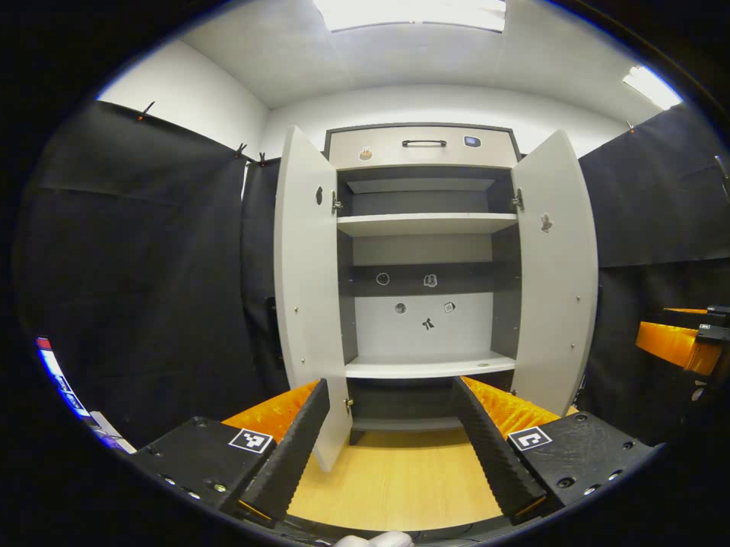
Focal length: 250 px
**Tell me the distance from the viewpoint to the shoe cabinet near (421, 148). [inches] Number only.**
20.7

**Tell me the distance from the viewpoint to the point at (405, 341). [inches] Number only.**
32.1

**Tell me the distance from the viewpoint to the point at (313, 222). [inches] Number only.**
18.4

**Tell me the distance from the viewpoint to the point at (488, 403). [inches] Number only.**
4.0

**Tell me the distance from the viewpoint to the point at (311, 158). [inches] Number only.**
17.1

